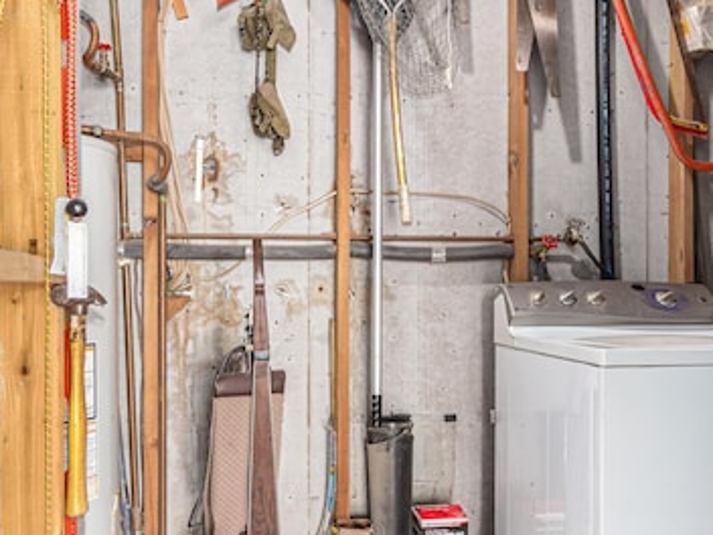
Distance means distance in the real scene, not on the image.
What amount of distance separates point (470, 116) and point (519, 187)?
28 cm

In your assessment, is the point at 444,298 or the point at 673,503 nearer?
the point at 673,503

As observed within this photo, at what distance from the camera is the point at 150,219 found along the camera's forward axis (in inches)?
80.3

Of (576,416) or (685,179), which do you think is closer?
(576,416)

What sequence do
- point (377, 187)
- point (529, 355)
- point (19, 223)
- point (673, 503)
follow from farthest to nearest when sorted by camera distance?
1. point (377, 187)
2. point (529, 355)
3. point (673, 503)
4. point (19, 223)

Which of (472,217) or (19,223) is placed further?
(472,217)

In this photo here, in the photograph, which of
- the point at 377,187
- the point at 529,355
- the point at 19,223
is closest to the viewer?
the point at 19,223

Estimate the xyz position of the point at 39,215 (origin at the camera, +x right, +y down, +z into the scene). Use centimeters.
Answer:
(-43, -7, 95)

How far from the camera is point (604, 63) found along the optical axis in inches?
88.2

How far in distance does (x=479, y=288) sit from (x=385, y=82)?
28.5 inches

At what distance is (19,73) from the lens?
3.06ft

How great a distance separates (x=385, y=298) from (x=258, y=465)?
28.0 inches

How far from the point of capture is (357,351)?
7.06ft

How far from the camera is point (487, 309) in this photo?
2.21 m

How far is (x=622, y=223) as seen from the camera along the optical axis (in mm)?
2292

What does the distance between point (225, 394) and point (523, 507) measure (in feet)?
2.87

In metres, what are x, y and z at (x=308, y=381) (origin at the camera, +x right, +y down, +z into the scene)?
(-0.14, 0.36, 2.11)

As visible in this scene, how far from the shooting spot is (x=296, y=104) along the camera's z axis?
7.06ft

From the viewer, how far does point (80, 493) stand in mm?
1031

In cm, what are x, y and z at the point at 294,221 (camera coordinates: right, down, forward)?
(-19, -14, 213)

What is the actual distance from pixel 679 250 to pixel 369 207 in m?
1.09

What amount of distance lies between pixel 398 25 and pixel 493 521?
1.60 meters

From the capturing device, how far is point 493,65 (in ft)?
7.38
